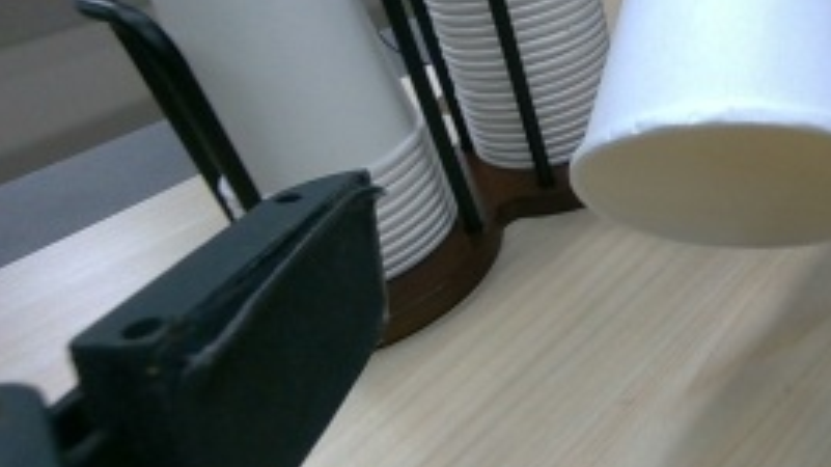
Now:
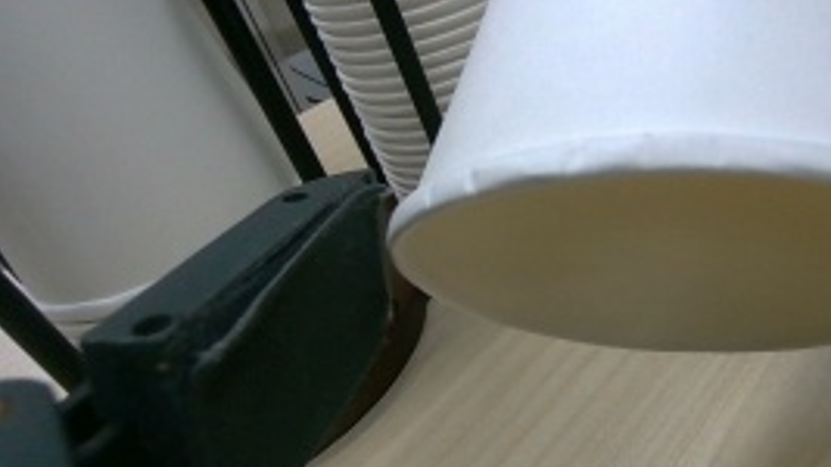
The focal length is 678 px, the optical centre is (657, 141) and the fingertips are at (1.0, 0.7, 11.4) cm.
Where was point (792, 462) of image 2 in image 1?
[787, 332]
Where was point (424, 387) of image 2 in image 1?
[505, 285]
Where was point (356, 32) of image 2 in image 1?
[465, 12]
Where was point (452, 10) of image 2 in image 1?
out of view
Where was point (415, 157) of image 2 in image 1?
[501, 114]
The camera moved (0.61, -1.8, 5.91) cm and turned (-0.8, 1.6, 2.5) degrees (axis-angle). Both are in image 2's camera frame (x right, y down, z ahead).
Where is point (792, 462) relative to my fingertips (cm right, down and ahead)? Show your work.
Same point in image 1: (787, 332)
Lens distortion: small
Without the rotation = (787, 332) rotated by (0.8, -1.6, -2.5) degrees = (775, 316)
Parallax in y = 316 - 462 = -146 px
Pixels from centre = 316 - 141 = 175 px
Depth = (focal length * move down - pixels from centre * move ahead) / parallax = (678 * (-1.8) - 175 * 5.91) / (-146) = (-1220.4 - 1034.25) / (-146) = -2254.65 / (-146) = 15.4 cm
Right of the camera = (x - centre x) * depth / focal length = (792 - 657) * 15.4 / 678 = 3.1 cm
Down from the camera = (y - centre y) * depth / focal length = (462 - 141) * 15.4 / 678 = 7.3 cm
Offset = (right, down, depth) - fingertips = (3.1, 7.3, 15.4) - (1.0, 0.7, 11.4) = (2.1, 6.6, 4.0) cm
Between the fingers? no
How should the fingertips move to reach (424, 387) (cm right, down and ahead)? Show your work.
Same point in image 1: (505, 285)
Lens distortion: small
Without the rotation = (505, 285) rotated by (0.8, -1.6, -2.5) degrees = (492, 283)
Parallax in y = 283 - 387 = -104 px
Pixels from centre = 283 - 141 = 142 px
Depth = (focal length * move down - pixels from centre * move ahead) / parallax = (678 * (-1.8) - 142 * 5.91) / (-104) = (-1220.4 - 839.22) / (-104) = -2059.62 / (-104) = 19.8 cm
Right of the camera = (x - centre x) * depth / focal length = (424 - 657) * 19.8 / 678 = -6.8 cm
Down from the camera = (y - centre y) * depth / focal length = (387 - 141) * 19.8 / 678 = 7.2 cm
Offset = (right, down, depth) - fingertips = (-6.8, 7.2, 19.8) - (1.0, 0.7, 11.4) = (-7.8, 6.5, 8.4) cm
Between the fingers? no
